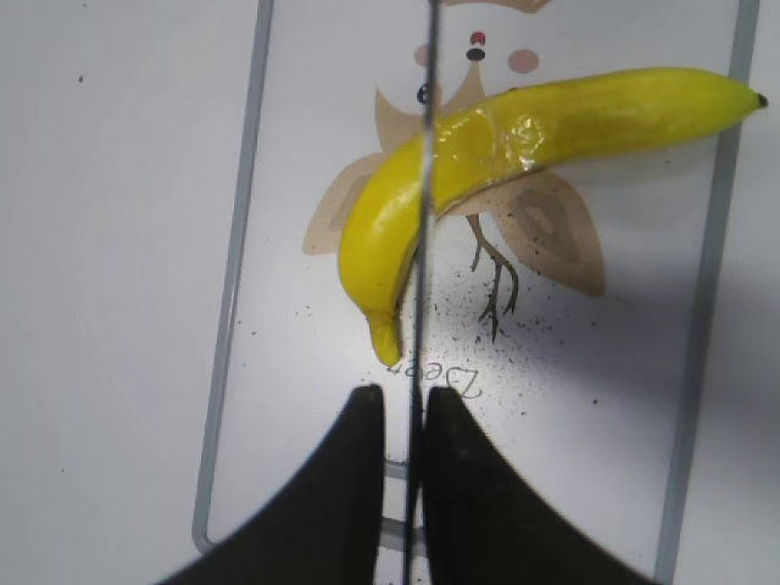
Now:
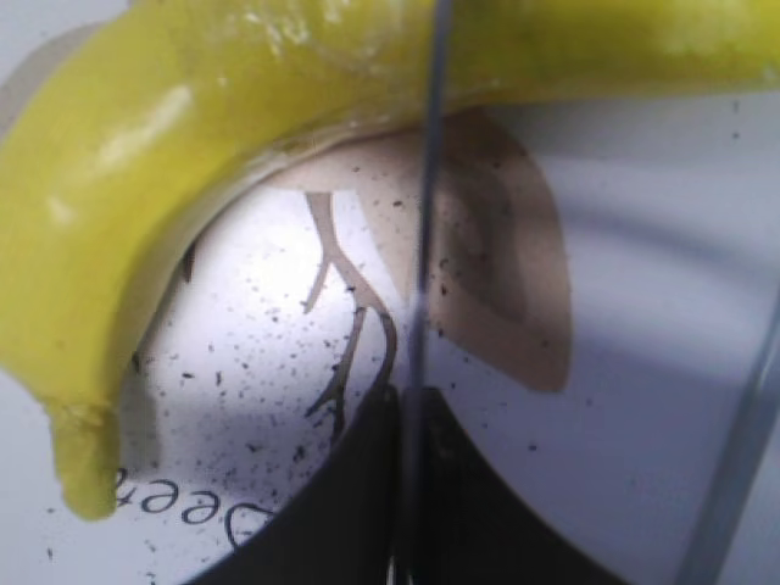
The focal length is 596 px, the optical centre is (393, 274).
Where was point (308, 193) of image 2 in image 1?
[467, 215]
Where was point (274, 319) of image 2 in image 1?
[458, 276]
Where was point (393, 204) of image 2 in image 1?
[507, 215]
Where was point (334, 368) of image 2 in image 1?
[489, 296]
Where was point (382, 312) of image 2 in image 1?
[509, 267]
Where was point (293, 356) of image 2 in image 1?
[469, 292]
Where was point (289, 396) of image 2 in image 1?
[469, 312]
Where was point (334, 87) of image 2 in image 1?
[479, 168]
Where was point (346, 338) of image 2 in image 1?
[493, 281]
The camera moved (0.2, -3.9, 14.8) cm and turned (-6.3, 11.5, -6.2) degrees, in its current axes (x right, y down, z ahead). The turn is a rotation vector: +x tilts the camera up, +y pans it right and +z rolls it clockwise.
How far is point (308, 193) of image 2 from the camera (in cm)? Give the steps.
In image 1: (467, 215)
Lens distortion: small
With the camera's turn undone = (467, 215) rotated by (6.3, -11.5, 6.2) degrees = (357, 150)
Shift in x = 357 - 308 = 49 px
Pixels from centre = 357 - 393 = -36 px
Depth = (focal length * move right - pixels from centre * move ahead) / shift = (596 * 0.2 - (-36) * 14.8) / 49 = (119.2 - (-532.8)) / 49 = 652 / 49 = 13.3 cm
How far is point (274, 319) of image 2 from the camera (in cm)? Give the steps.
In image 1: (458, 276)
Lens distortion: small
With the camera's turn undone = (458, 276) rotated by (6.3, -11.5, 6.2) degrees = (341, 211)
Shift in y = 211 - 319 = -108 px
Pixels from centre = 211 - 274 = -63 px
Depth = (focal length * move down - pixels from centre * move ahead) / shift = (596 * (-3.9) - (-63) * 14.8) / (-108) = (-2324.4 - (-932.4)) / (-108) = -1392 / (-108) = 12.9 cm
